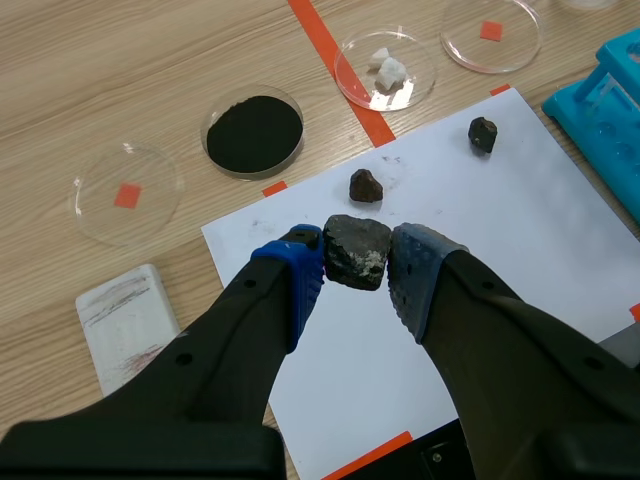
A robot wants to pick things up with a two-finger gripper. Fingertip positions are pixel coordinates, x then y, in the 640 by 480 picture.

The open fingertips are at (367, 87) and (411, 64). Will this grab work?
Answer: Yes

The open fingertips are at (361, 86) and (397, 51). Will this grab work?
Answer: Yes

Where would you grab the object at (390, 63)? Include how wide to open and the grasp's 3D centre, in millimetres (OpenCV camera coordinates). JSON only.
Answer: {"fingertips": [[368, 57], [406, 86]], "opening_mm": 48, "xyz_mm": [58, -159, 355]}

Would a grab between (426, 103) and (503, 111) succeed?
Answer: No

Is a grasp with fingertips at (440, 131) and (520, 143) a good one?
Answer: Yes

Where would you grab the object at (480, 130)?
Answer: [[456, 140], [505, 140]]

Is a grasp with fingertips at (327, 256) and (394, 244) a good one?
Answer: No

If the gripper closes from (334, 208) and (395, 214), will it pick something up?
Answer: No

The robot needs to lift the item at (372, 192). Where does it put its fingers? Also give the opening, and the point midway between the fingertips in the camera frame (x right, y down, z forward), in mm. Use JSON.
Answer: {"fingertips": [[337, 187], [396, 193]], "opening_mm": 48, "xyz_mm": [35, -46, 317]}

